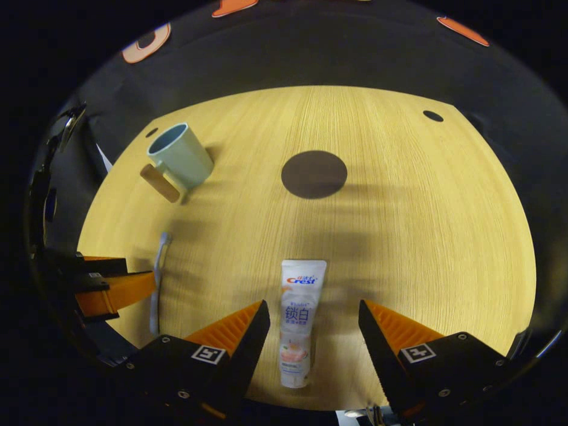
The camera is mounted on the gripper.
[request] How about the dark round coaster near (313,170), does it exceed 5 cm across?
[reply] Yes
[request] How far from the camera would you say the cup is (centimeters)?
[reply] 18.8 cm
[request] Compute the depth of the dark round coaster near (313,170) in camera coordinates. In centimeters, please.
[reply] 25.0 cm
